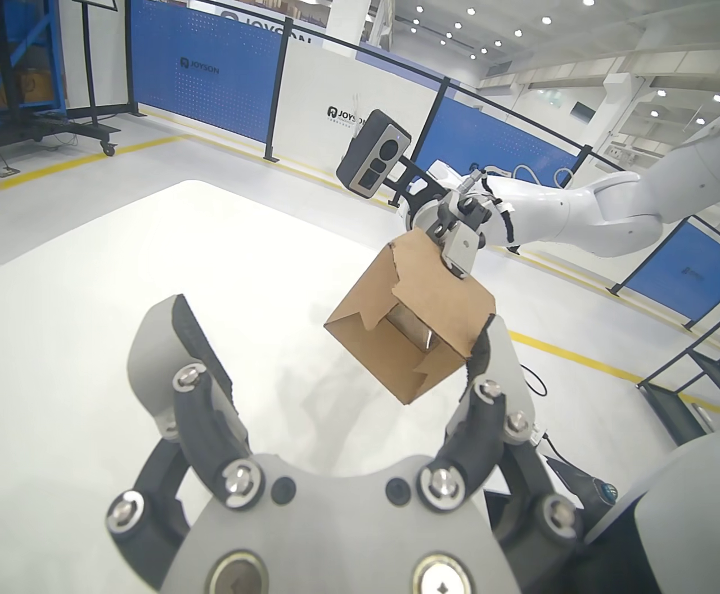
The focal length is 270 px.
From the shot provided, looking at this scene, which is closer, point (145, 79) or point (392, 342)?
point (392, 342)

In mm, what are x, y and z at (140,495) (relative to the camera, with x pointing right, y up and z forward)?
(-50, -48, 62)

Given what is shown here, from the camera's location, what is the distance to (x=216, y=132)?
8.962 feet

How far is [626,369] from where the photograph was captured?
1.813 m

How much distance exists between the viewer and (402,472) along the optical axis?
0.058m

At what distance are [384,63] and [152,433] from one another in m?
3.166

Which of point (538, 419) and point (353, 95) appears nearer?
point (538, 419)

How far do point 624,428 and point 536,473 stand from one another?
208.4cm

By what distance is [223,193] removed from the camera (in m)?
0.581

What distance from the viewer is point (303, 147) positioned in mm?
2704

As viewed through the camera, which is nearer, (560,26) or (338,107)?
(338,107)

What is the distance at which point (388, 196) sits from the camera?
9.398ft

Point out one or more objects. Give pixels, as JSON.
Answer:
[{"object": "carton", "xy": [412, 331]}]

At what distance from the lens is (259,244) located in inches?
19.01

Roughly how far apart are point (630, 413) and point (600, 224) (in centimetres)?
192.6

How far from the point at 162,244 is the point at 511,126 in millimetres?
3014

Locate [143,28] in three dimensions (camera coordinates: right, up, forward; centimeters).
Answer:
(-185.0, 251.8, 219.0)

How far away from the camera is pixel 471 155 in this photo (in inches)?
98.40
